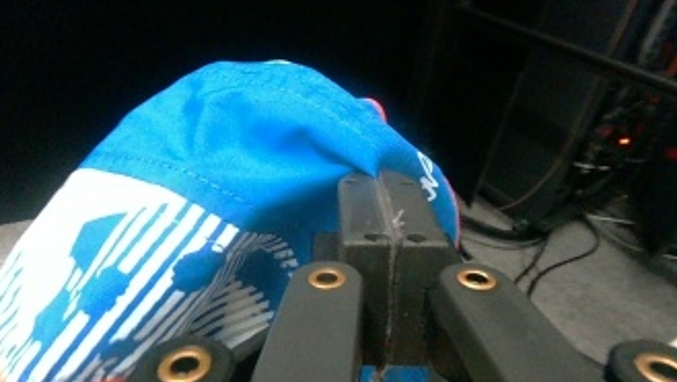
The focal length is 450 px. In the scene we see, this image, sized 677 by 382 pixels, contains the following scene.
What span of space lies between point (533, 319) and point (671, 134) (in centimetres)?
197.4

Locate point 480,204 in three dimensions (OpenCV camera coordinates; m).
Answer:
(0.571, 0.054, 1.811)

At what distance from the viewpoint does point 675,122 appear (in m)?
1.619

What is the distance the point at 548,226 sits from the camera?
169.3cm

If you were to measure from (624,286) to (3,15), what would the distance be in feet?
6.556

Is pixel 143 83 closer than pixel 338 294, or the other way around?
pixel 338 294

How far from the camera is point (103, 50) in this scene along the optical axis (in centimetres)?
110.5

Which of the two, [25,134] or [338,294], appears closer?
[338,294]

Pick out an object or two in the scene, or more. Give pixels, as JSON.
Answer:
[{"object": "cap", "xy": [204, 159]}]

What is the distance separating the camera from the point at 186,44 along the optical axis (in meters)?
1.184

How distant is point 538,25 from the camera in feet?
4.086

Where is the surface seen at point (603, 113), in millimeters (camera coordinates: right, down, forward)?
(1011, -294, 1711)

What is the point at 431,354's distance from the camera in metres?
0.083

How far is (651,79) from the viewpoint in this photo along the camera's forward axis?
3.020ft

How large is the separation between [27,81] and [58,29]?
15.3cm

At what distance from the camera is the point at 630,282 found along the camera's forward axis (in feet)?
5.306

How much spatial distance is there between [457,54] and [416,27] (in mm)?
160

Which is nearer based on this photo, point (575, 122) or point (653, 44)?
point (575, 122)
